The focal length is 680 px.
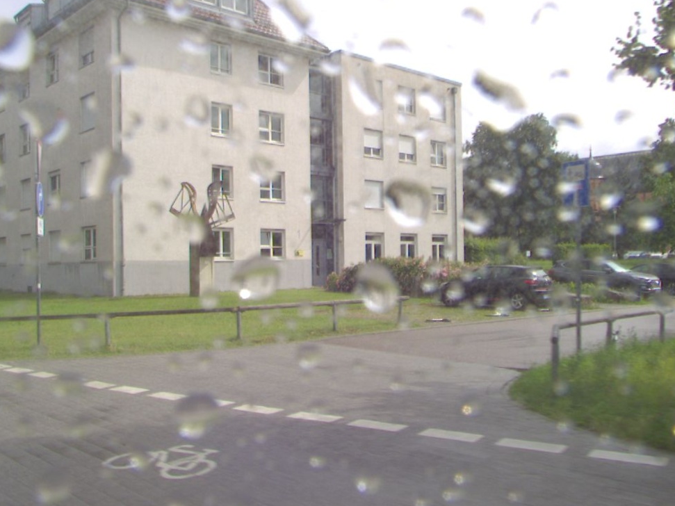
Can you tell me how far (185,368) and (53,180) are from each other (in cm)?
2547

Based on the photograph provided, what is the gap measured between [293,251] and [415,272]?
25.7ft

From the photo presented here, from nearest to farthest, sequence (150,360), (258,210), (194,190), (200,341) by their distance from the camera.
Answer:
(150,360) < (200,341) < (194,190) < (258,210)

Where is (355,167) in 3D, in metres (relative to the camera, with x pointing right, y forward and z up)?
(0.95, 36.66, 4.44)

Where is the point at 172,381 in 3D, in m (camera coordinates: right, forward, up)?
(-2.18, 8.89, -1.62)

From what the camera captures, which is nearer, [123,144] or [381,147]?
[123,144]

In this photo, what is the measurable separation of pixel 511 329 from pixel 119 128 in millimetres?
18073

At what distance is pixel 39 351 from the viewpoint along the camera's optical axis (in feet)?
38.2

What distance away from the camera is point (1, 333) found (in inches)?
555

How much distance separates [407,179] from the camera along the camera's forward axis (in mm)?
39571

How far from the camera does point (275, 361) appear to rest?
35.6ft

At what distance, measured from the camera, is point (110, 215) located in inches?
1074

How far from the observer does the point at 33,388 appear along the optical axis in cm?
841

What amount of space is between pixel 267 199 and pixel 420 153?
11.7 m

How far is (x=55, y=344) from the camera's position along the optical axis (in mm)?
12503

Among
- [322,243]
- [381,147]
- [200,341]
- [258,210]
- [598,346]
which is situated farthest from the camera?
[381,147]

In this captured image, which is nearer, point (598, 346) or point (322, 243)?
point (598, 346)

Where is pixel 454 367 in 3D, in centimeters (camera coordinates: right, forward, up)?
(175, 1033, -165)

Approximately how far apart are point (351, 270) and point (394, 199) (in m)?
9.52

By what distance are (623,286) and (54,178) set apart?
25.7 meters

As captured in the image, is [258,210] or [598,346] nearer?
[598,346]

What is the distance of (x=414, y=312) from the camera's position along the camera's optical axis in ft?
70.9

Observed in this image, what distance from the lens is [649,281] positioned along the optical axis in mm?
27180
